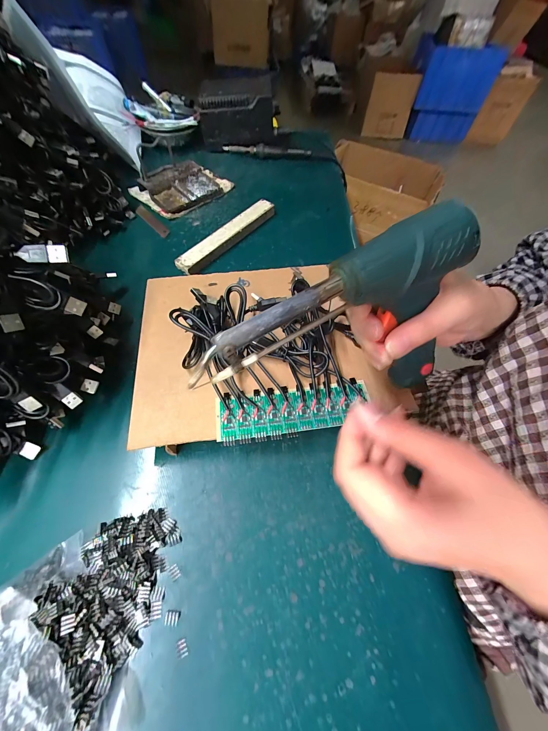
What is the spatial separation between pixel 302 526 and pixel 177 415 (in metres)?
0.144

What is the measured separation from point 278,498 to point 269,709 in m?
0.123

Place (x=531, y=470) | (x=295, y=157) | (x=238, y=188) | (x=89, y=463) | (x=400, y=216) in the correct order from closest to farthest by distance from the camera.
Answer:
(x=531, y=470), (x=89, y=463), (x=238, y=188), (x=295, y=157), (x=400, y=216)

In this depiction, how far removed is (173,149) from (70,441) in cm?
59.2

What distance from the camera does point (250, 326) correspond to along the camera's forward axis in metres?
0.152

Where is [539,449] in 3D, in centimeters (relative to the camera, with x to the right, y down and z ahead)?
(19.1, 6.0, 19.4)

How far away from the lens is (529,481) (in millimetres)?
202

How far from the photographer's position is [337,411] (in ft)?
0.804

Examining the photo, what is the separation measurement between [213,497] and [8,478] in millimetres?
185

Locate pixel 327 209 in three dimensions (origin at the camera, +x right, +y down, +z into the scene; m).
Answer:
(0.098, -0.286, 0.495)

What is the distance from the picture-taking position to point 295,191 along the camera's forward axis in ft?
1.712

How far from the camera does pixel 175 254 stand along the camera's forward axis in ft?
1.351

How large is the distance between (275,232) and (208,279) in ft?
0.584

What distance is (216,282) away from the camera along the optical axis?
330 millimetres

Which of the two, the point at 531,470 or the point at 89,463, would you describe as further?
the point at 89,463

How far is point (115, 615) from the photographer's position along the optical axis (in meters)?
0.189

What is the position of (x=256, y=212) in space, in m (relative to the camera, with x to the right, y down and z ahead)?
(-0.028, -0.248, 0.437)

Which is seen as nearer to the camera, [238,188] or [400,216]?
[238,188]

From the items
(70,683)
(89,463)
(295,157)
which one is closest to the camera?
(70,683)

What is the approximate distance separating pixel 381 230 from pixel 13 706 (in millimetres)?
1324

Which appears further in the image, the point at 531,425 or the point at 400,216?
the point at 400,216

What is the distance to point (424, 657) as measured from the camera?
0.184 metres

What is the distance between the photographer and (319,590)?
0.675ft
